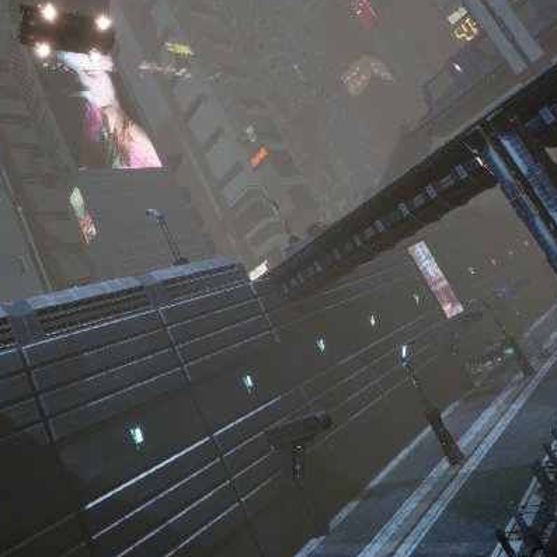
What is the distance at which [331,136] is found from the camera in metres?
73.9

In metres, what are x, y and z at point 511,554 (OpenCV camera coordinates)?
(5.88, 7.06, 12.18)

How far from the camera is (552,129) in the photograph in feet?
53.3

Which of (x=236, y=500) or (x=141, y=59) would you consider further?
(x=141, y=59)

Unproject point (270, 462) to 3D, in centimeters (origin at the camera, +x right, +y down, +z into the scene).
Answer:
(-47, 822, 2023)

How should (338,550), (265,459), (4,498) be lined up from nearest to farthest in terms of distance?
(4,498) → (338,550) → (265,459)

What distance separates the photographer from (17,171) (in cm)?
3353

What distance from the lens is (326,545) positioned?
741 inches

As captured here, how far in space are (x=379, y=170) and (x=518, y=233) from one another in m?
26.3

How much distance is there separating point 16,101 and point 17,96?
131cm

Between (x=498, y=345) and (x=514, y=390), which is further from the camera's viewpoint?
(x=498, y=345)

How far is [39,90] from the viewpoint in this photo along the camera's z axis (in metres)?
34.5

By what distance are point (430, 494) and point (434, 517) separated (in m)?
2.04

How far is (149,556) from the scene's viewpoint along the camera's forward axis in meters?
15.3

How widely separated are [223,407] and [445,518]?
9.48 m

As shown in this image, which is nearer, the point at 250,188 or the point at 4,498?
the point at 4,498

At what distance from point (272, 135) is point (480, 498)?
55788 mm

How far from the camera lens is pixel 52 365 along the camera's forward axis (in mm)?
15932

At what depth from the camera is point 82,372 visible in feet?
54.2

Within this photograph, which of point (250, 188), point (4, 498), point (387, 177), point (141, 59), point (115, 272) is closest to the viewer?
point (4, 498)

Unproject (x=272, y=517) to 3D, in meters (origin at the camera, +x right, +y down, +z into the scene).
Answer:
(-0.33, 10.21, 19.37)

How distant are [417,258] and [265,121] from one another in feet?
121

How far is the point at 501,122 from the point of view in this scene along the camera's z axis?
16.8 metres
